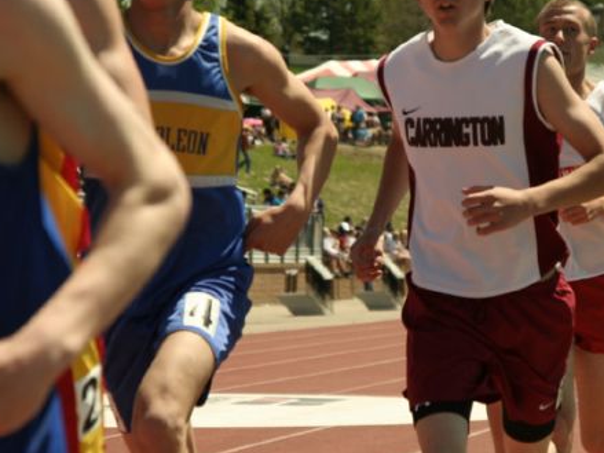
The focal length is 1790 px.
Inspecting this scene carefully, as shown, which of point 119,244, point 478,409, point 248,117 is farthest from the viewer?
point 248,117

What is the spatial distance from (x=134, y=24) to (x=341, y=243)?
31.3m

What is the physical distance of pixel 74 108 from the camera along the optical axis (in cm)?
263

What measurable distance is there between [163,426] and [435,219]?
1604mm

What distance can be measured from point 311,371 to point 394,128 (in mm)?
13002

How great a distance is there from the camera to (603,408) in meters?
7.80

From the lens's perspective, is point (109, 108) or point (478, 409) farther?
point (478, 409)

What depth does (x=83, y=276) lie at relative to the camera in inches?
100

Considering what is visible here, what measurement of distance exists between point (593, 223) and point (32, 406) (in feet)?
19.1

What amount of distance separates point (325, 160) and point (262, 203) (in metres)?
31.7

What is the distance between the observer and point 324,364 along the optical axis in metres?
20.7

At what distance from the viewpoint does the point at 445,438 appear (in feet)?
19.4

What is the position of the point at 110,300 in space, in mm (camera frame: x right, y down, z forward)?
(-270, 105, 2551)

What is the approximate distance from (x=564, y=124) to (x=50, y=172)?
127 inches

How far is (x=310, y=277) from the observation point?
32402 mm

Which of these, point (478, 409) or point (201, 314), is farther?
point (478, 409)

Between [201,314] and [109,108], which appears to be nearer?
[109,108]

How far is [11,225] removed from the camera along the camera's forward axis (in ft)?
8.92

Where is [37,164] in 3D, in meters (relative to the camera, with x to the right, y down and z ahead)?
(-0.40, -0.09, 2.74)

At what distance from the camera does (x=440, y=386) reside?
20.0 feet

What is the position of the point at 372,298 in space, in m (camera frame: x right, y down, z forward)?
(1.36, 1.38, 34.61)

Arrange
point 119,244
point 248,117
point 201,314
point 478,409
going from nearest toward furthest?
point 119,244 < point 201,314 < point 478,409 < point 248,117

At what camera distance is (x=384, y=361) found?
2143cm
